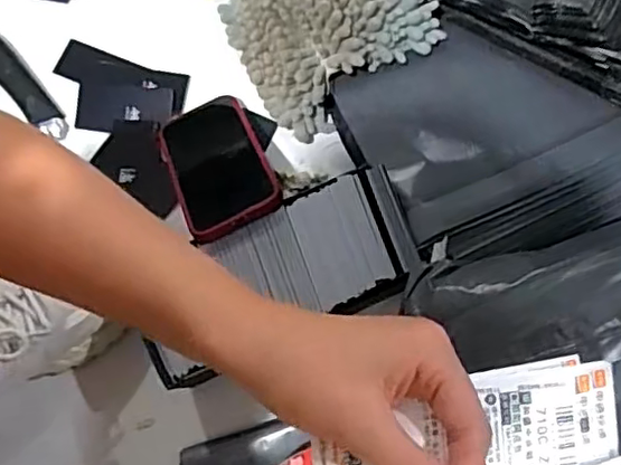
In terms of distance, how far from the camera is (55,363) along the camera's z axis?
57.4 centimetres

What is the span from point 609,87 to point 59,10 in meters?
0.530

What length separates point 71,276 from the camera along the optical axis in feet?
1.092

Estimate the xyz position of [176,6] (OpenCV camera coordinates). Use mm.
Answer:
(-132, -226, 678)

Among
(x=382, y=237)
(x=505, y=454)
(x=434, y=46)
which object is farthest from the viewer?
(x=434, y=46)

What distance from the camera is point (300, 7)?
1.859 ft

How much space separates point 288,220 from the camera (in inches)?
20.84

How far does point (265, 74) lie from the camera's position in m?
0.616

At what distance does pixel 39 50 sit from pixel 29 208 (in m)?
0.431

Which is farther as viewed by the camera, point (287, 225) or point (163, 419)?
point (163, 419)

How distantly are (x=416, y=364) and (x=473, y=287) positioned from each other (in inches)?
6.84

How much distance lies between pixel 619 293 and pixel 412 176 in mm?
207

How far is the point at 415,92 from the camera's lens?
1.891ft

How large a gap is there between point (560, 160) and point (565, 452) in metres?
0.323

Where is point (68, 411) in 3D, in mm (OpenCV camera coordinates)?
(-204, 153, 595)

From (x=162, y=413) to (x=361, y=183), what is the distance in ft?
0.857

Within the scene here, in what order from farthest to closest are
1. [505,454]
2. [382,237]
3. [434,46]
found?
[434,46] → [382,237] → [505,454]

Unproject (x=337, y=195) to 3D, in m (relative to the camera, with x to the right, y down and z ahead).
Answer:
(0.022, -0.030, 0.528)

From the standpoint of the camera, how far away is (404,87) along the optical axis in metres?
0.577

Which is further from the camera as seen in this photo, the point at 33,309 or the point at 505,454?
the point at 33,309

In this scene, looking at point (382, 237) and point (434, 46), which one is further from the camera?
point (434, 46)

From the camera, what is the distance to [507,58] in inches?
22.82

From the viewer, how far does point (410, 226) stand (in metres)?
0.534
